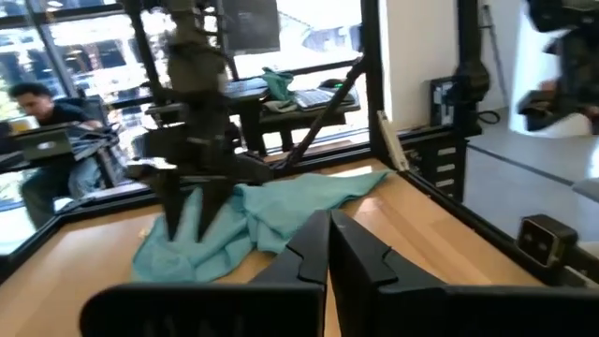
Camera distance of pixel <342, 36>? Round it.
About 310 cm.
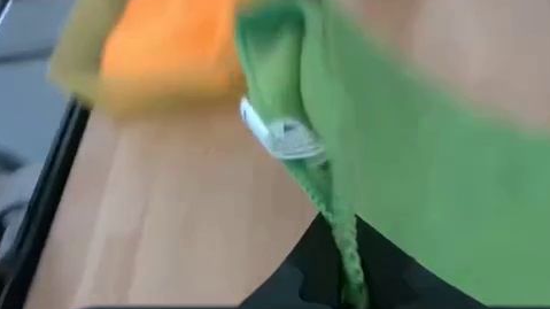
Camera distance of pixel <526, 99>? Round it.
About 29 cm.
